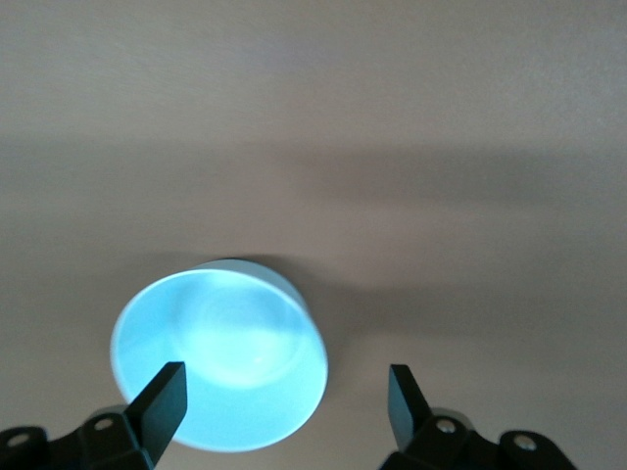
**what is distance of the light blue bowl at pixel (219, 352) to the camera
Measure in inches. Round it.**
Around 10 in

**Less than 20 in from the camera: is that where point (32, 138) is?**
Yes

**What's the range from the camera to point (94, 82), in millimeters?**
Around 208 mm

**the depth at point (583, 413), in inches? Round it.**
Around 10 in

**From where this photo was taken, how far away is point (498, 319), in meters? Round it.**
Around 0.24 m

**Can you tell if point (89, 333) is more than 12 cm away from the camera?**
Yes

